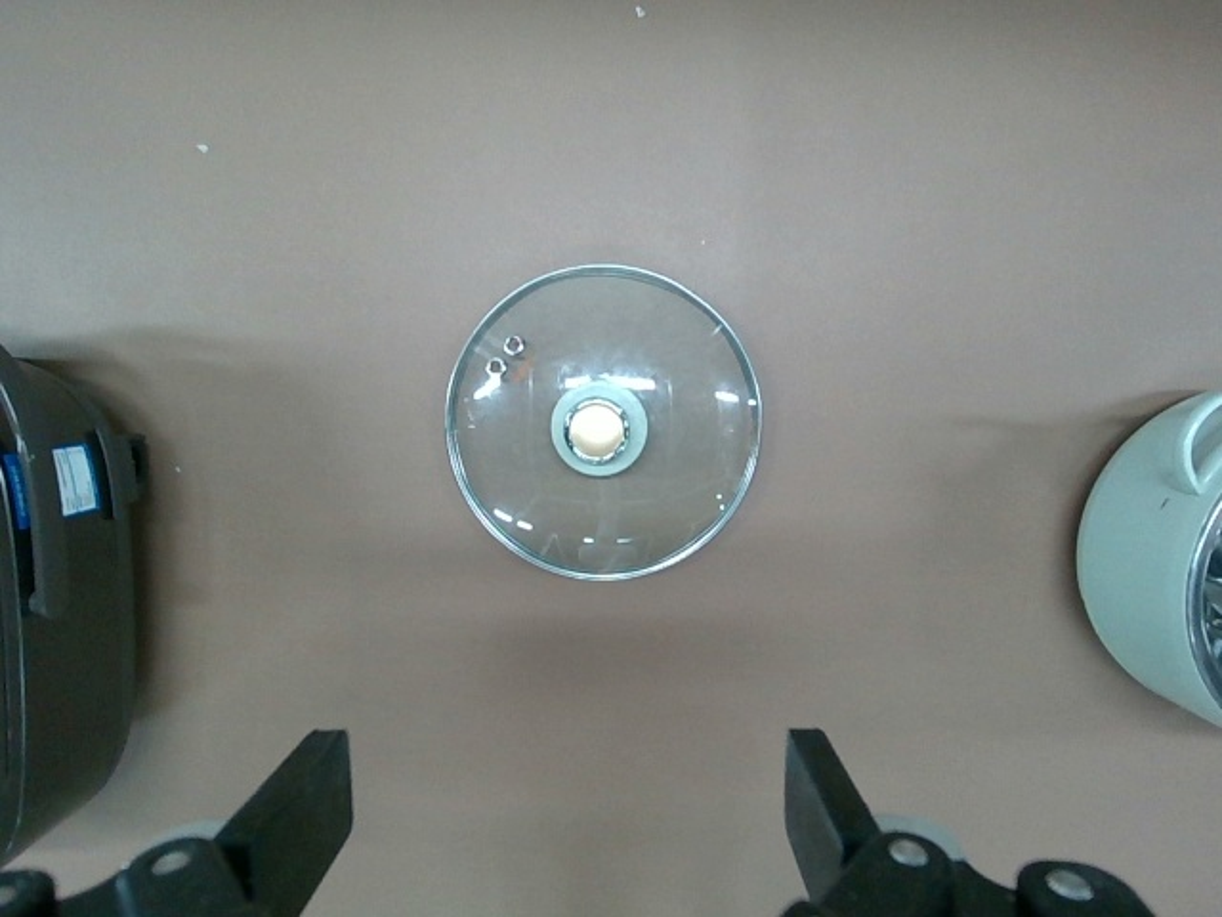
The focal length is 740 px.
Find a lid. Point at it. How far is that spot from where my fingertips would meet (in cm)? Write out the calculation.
Where the fingertips would meet: at (570, 746), depth ≈ 16.4 cm
Lid: at (604, 400), depth ≈ 52.0 cm
Ahead = object depth - fingertip depth = 52.0 - 16.4 = 35.6 cm
Right of the fingertips ≈ 0.1 cm
Down from the fingertips ≈ -10.9 cm
Distance = sqrt(ahead^2 + right^2 + down^2) = sqrt(35.6^2 + 0.1^2 + (-10.9)^2) = 37.2 cm
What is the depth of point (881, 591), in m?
0.577
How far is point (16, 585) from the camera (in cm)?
42.9
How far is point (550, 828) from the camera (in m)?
0.603
